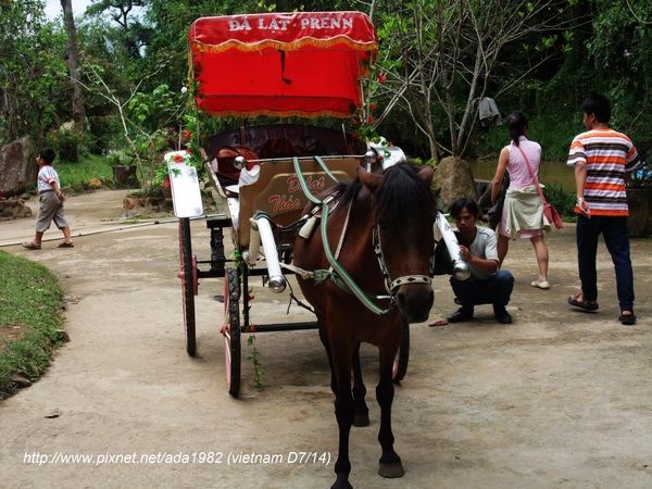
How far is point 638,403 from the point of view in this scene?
17.0 ft

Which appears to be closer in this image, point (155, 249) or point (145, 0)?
point (155, 249)

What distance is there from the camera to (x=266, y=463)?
14.5ft

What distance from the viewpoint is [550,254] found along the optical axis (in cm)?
1050

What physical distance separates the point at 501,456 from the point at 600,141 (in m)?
3.86

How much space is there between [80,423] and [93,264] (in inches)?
236

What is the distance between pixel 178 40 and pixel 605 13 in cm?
1452

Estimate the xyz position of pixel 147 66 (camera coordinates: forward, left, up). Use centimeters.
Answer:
(2839, 629, 625)

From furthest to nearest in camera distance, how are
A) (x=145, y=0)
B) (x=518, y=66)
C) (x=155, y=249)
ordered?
1. (x=145, y=0)
2. (x=518, y=66)
3. (x=155, y=249)

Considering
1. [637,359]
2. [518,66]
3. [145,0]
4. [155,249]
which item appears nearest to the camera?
[637,359]

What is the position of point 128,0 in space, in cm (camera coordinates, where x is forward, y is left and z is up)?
(5366, 1311, 1622)

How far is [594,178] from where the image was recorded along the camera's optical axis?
23.9 ft

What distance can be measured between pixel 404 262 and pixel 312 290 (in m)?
1.31

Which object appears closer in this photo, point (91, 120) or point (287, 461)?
point (287, 461)

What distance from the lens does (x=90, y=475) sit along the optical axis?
4.31 m

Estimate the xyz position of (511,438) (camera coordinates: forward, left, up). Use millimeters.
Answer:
(4711, -1082, -1132)

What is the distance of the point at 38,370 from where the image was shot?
6016mm

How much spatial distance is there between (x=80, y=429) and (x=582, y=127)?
892 inches

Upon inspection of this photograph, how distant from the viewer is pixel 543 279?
8602 mm

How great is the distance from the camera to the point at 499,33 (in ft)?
44.4

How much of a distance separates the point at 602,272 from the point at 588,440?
4965 millimetres

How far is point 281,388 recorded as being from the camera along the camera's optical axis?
5.75 metres

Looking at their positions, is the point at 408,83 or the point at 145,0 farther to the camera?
the point at 145,0
